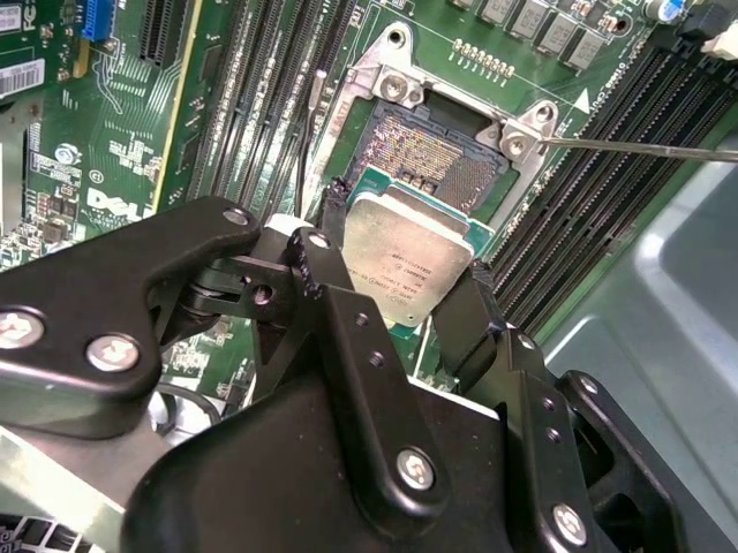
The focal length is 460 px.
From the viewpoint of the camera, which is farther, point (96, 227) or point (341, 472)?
point (96, 227)

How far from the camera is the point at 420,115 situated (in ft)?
0.503

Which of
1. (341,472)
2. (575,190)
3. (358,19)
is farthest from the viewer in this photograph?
(575,190)

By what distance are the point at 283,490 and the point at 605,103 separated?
15.6 centimetres

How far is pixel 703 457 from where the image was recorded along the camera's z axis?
0.427 ft

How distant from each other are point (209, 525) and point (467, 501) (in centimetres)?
4.1

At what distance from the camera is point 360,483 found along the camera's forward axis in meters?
0.062

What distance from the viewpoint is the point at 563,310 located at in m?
0.199

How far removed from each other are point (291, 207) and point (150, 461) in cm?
12.3

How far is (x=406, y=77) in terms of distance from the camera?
14.5cm

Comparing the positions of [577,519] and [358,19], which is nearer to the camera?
[577,519]

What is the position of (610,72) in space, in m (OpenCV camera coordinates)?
(0.079, -0.066, 0.147)

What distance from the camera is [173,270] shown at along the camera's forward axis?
0.272 feet

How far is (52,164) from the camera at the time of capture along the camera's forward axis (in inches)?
6.57

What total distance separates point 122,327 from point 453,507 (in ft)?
0.184

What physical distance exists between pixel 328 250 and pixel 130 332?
5.4 cm

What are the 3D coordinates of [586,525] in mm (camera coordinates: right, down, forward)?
(34, 40, 71)

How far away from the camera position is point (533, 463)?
0.078 meters

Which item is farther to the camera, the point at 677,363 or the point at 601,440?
the point at 677,363

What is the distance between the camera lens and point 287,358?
0.319 ft

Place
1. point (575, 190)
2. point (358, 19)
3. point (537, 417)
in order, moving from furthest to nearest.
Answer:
point (575, 190), point (358, 19), point (537, 417)

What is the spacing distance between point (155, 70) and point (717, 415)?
20.4 centimetres

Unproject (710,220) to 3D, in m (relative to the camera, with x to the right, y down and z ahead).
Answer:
(0.122, -0.019, 0.160)
